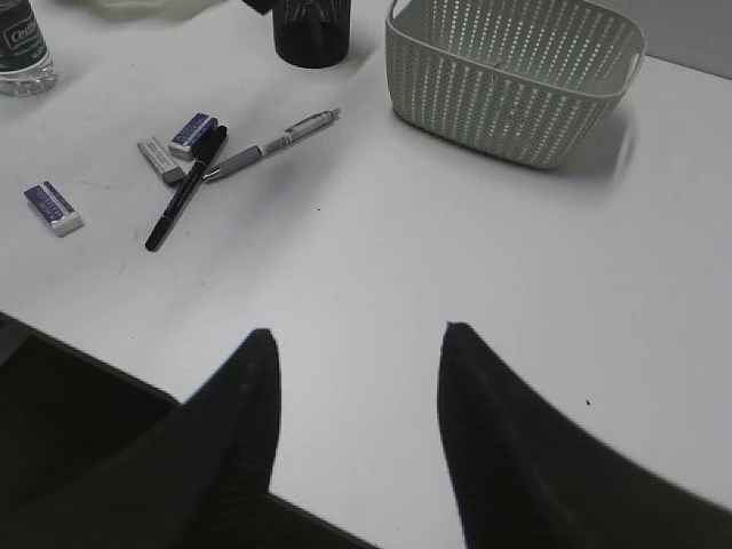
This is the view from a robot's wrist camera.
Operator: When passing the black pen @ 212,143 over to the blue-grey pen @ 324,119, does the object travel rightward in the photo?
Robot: yes
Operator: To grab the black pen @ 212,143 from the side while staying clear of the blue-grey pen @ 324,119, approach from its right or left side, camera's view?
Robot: left
